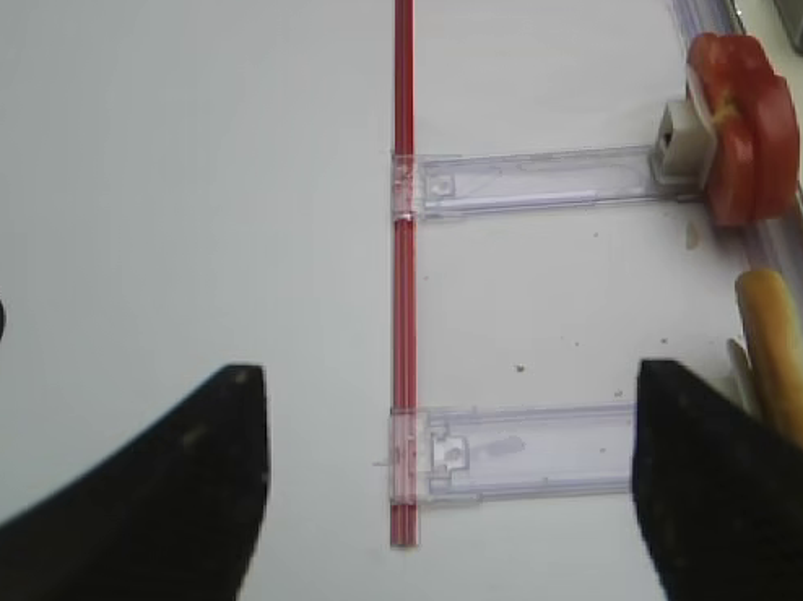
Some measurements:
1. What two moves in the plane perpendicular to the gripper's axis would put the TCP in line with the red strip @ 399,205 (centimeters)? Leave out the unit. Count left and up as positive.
[2.2, -6.5]
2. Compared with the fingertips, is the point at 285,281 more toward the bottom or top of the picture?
top
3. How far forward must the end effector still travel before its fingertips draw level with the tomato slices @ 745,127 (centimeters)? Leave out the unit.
22.8
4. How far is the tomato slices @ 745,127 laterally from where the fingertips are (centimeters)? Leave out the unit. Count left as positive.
-12.8
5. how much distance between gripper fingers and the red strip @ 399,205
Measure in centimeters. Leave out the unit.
28.8
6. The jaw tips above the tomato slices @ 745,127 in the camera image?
no
